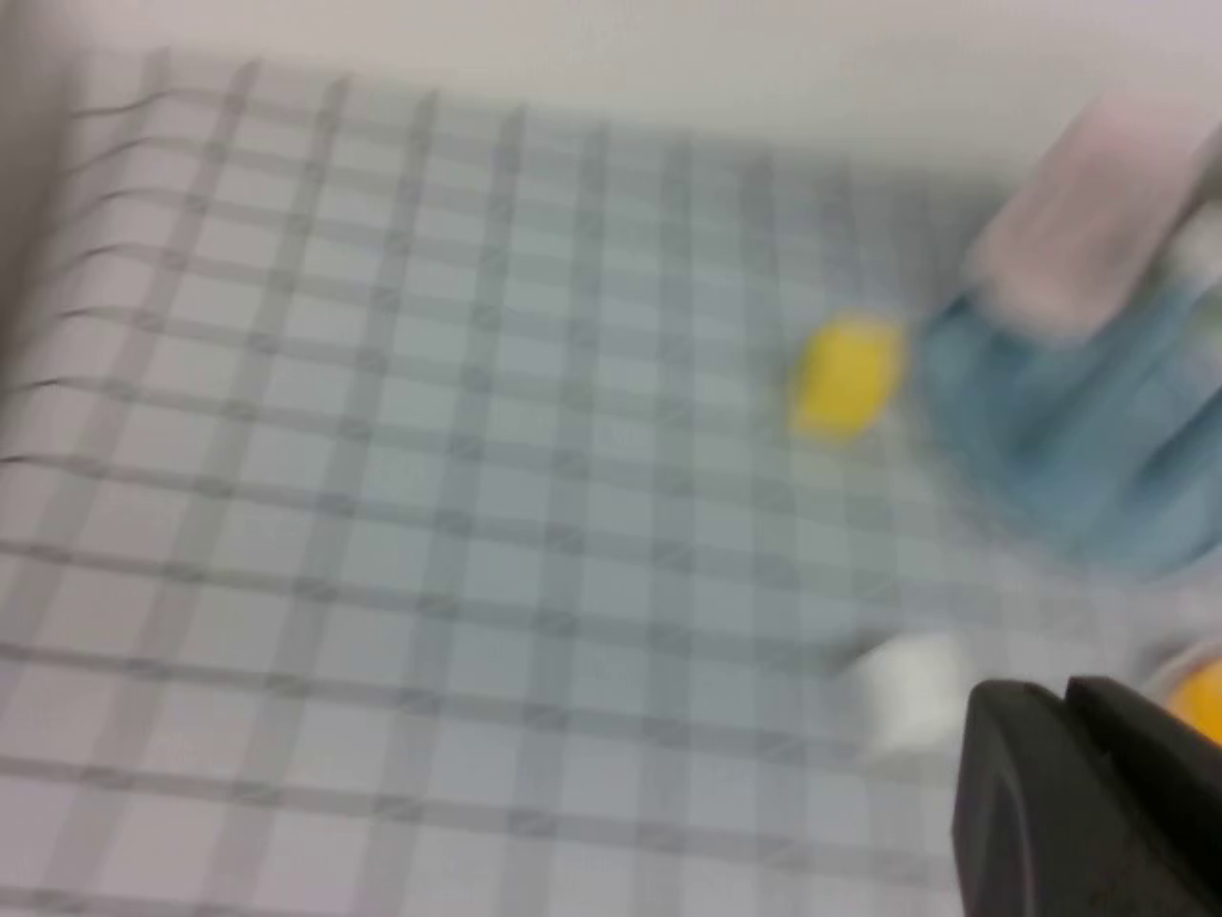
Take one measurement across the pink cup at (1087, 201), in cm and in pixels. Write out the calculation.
Physical size ≈ 7.1 cm
Edges: (1040, 162), (1154, 255)
Size in pixels = √((1154 − 1040)² + (255 − 162)²) = 147 px
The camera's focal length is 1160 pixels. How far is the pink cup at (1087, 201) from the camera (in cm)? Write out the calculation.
Depth = focal length × physical size ÷ size in pixels = 1160 × 7.1 ÷ 147 = 56.0 cm
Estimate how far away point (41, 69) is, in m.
0.70
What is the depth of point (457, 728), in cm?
48.3
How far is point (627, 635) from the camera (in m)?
0.53
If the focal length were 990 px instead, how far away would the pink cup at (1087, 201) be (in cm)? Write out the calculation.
Depth = focal length × physical size ÷ size in pixels = 990 × 7.1 ÷ 147 = 47.8 cm
